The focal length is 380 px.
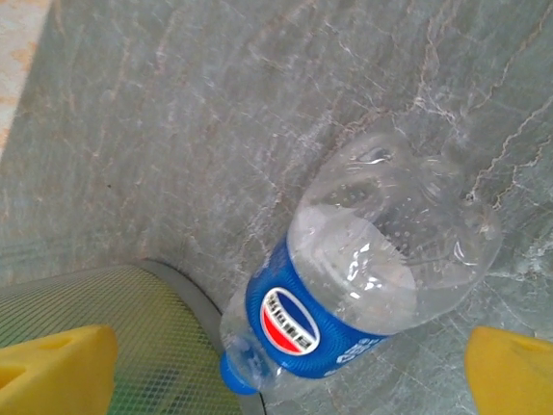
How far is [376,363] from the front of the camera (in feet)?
0.595

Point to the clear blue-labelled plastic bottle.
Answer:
[365,282]

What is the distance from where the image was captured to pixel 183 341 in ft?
0.729

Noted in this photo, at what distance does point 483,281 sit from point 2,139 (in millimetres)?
587

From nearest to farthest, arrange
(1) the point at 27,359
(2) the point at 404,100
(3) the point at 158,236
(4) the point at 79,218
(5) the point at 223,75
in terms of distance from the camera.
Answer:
(1) the point at 27,359 < (2) the point at 404,100 < (5) the point at 223,75 < (3) the point at 158,236 < (4) the point at 79,218

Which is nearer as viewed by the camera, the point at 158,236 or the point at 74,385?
the point at 74,385

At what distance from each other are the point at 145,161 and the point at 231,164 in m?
0.090

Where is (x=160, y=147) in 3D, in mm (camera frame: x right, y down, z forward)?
(-82, -42, 269)

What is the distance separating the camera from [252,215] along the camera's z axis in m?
0.221

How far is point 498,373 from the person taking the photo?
0.079 meters

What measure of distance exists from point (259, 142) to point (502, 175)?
0.399 ft

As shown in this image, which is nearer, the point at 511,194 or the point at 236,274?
the point at 511,194

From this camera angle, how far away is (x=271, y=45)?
0.643ft

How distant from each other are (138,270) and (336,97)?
183 millimetres

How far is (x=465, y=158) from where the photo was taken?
0.144 meters

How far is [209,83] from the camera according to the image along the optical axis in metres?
0.229

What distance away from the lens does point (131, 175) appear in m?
0.297

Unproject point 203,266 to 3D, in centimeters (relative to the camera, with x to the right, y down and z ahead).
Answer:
(-4.9, 3.9, 25.6)
